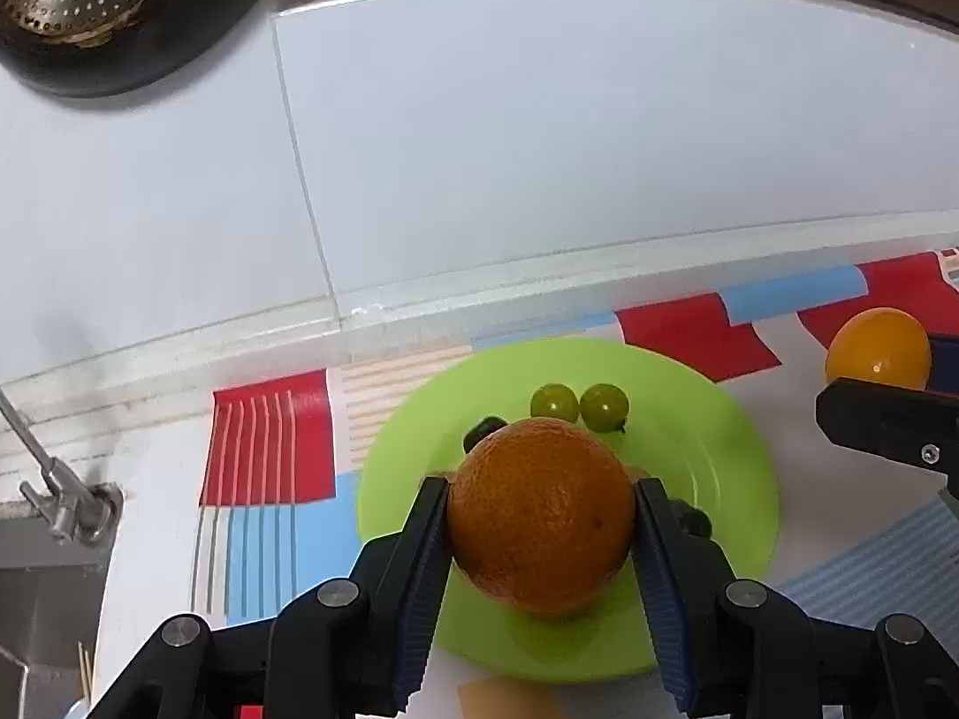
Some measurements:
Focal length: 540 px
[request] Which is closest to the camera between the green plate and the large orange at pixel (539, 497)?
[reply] The large orange
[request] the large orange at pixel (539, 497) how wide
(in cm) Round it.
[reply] 4 centimetres
